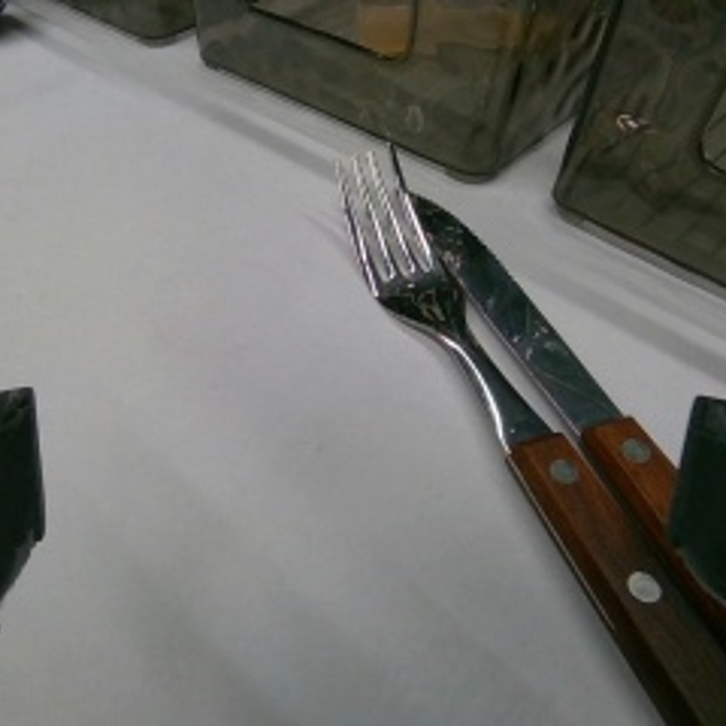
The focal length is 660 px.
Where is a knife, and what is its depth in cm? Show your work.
Pixel: (633, 461)
Edges: (603, 470), (649, 436)
Size in the image = sqrt((649 - 603)**2 + (470 - 436)**2) = 57 px
Actual size ~ 1.3 cm
Distance = focal length * actual size / size in the image = 660 * 1.3 / 57 = 15.1 cm
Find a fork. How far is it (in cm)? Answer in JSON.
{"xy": [685, 673], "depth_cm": 11.1}
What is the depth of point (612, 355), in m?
0.171
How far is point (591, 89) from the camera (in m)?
0.179
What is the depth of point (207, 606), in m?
0.131
